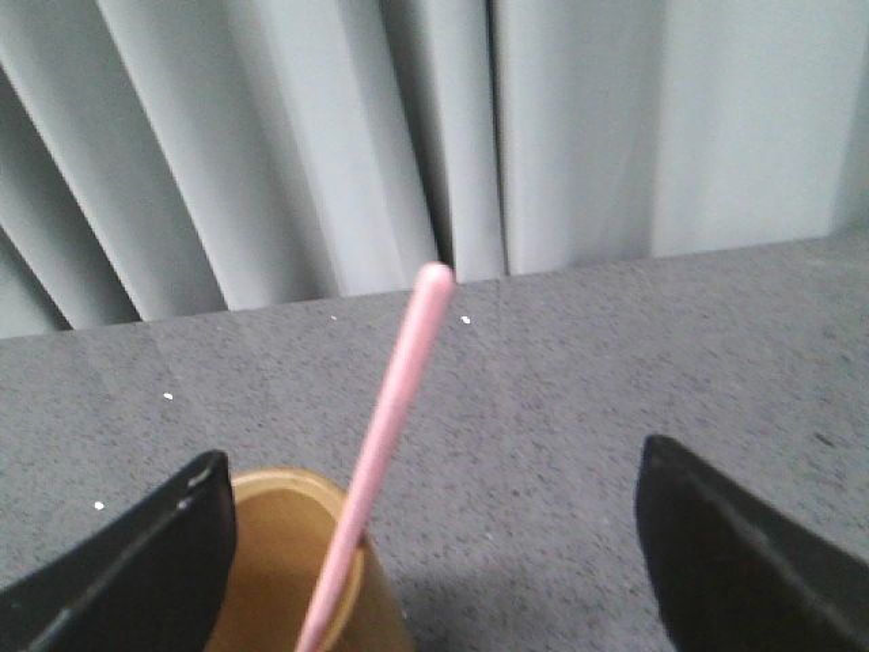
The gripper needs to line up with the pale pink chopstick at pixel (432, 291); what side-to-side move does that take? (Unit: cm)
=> Left by 0.3 centimeters
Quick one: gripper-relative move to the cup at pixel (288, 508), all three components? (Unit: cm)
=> Left by 5.2 centimeters; down by 7.4 centimeters; forward by 9.4 centimeters
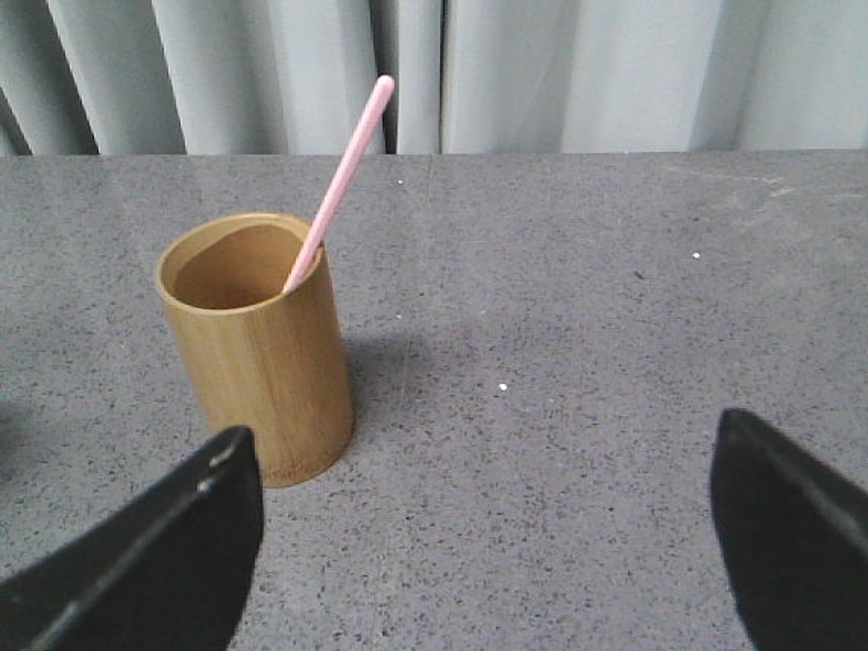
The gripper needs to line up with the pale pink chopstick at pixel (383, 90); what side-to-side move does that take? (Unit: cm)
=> Left by 4.7 centimeters
